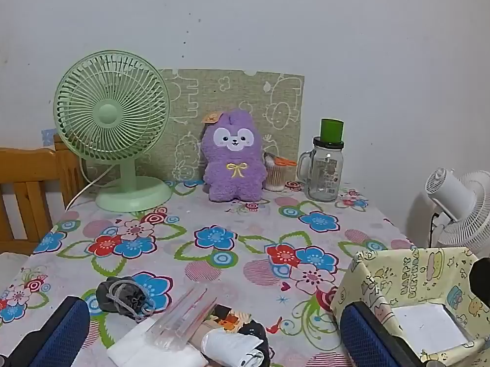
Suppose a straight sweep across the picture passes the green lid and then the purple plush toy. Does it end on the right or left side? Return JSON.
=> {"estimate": "left"}
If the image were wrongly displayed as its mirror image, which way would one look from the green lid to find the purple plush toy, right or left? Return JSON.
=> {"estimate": "right"}
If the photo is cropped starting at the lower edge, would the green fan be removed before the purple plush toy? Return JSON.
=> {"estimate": "no"}
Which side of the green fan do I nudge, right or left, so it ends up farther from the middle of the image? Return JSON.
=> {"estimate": "right"}
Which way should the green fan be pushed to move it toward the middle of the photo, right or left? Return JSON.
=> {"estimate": "right"}
